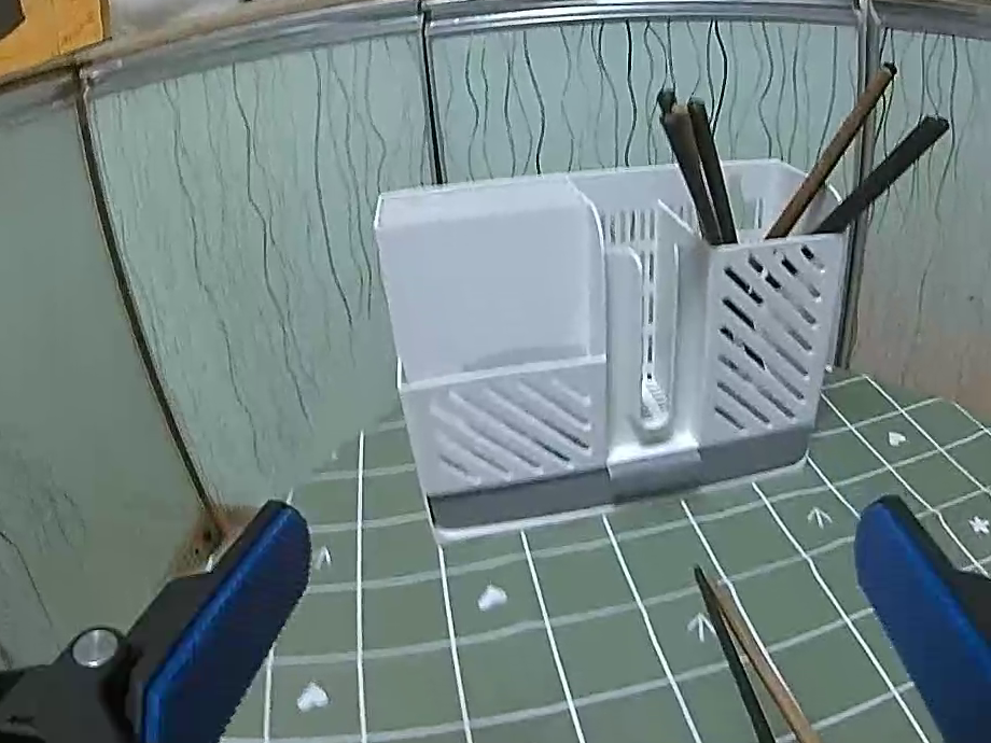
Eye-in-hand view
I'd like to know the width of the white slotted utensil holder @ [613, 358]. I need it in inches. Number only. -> 9.7
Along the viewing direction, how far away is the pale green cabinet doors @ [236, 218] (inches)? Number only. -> 27.1
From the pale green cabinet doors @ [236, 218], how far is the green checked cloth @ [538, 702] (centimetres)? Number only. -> 63.6
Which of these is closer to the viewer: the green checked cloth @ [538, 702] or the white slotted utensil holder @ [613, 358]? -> green checked cloth
